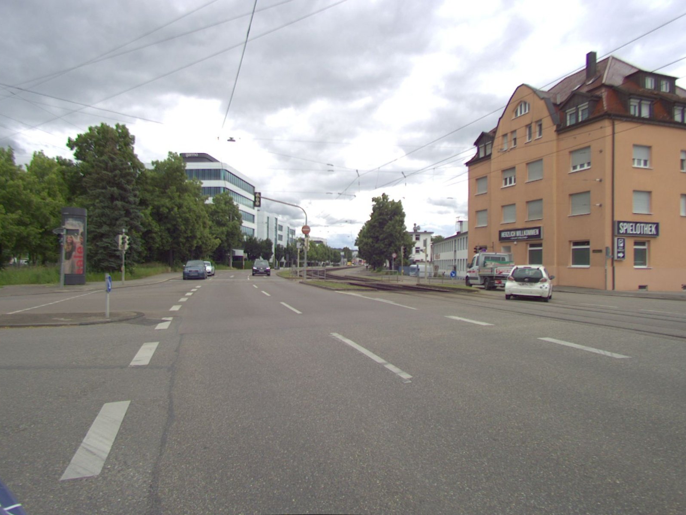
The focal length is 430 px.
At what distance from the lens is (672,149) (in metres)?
32.6

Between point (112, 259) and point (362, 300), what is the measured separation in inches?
1069

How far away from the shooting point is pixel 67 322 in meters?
9.01

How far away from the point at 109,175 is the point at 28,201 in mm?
20412

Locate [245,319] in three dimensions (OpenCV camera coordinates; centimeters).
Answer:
(-214, 133, 930)

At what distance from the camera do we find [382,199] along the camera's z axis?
240ft

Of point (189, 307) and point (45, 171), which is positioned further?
point (45, 171)

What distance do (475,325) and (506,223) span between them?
3317 centimetres

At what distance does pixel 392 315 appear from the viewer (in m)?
9.74

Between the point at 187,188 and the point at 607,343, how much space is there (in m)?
48.7

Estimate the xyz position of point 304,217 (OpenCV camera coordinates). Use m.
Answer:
(-2.74, -2.75, 30.20)

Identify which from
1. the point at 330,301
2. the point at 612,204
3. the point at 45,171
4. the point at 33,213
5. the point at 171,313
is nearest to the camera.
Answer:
the point at 171,313

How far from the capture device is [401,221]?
71.5 metres

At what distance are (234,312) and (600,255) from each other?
2872 centimetres

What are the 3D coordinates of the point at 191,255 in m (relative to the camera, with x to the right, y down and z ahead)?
(-21.26, -0.31, 58.69)

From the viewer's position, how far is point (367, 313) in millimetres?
10392

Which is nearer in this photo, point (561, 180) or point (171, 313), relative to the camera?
point (171, 313)

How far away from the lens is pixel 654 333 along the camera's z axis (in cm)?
790

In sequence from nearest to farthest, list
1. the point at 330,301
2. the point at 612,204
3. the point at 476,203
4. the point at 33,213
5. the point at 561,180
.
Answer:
the point at 330,301 < the point at 612,204 < the point at 561,180 < the point at 476,203 < the point at 33,213

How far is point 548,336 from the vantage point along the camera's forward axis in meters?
7.26

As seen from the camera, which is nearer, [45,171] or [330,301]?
[330,301]

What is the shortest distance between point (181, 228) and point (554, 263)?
36362 mm

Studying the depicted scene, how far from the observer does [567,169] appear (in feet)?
109
